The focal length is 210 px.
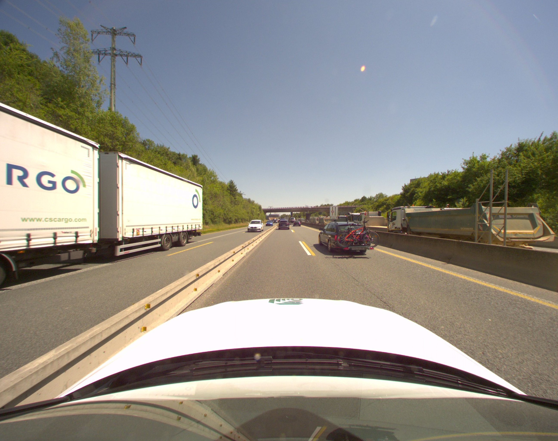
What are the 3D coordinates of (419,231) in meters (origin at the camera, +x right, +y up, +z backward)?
(9.07, -0.80, -13.81)

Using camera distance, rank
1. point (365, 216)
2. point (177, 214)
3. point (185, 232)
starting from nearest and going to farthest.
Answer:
point (177, 214), point (185, 232), point (365, 216)

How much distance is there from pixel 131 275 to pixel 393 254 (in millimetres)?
9563

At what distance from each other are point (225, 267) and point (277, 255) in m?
3.30

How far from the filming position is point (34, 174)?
498 centimetres

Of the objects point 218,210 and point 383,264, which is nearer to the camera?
point 383,264

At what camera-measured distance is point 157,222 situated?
989 centimetres

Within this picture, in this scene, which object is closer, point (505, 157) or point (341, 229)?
point (341, 229)

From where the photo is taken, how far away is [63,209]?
566cm

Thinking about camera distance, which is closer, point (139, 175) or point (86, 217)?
point (86, 217)

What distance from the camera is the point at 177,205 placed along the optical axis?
1163 centimetres

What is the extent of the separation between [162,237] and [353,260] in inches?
389

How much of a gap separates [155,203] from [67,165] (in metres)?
4.04

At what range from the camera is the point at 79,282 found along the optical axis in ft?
17.3

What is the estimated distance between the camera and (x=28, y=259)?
4982 mm

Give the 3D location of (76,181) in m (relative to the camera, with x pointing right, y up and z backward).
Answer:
(-5.94, 1.07, -6.03)

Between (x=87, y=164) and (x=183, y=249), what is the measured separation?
222 inches

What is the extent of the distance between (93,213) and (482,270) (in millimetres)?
11831

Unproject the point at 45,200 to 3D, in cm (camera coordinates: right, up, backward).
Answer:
(-596, 46, -524)

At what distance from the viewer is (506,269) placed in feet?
18.3

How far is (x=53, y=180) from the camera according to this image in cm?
543

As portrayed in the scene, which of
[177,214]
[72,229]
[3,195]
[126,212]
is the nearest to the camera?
[3,195]

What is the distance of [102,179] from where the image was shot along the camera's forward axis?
6874 mm
